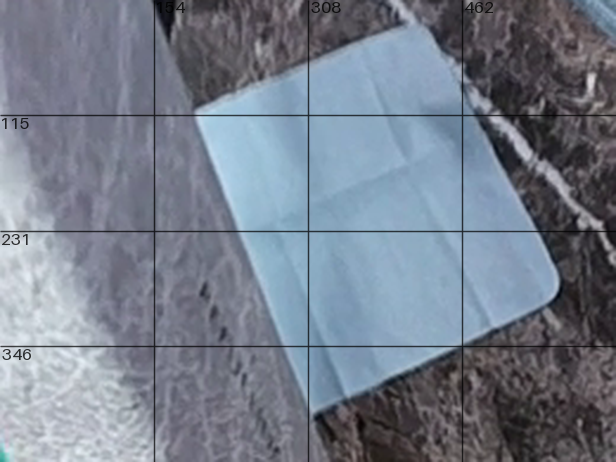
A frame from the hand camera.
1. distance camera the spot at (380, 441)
Approximately 27.7 cm.
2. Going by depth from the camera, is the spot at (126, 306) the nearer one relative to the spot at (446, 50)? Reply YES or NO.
YES.
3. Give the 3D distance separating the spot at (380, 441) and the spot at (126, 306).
Approximately 21.4 cm.
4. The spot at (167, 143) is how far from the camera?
Approximately 10.5 cm.
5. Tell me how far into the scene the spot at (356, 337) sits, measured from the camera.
Approximately 29.1 cm.
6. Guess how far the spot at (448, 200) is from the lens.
Approximately 30.0 cm.
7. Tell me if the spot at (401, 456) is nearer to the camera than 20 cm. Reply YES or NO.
NO.
